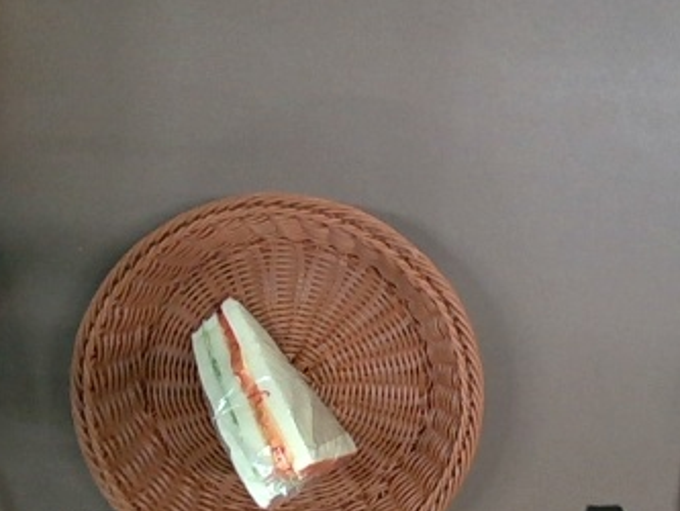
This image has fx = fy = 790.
depth offset pixel (x=78, y=240) relative to pixel (x=248, y=415) (centimeters): 10
pixel (x=666, y=109) depth estimate (centimeters): 58
point-to-point distance pixel (x=337, y=354)–pixel (x=666, y=109) (centimeters): 31
estimated depth of pixel (x=599, y=370) (centimeters): 61
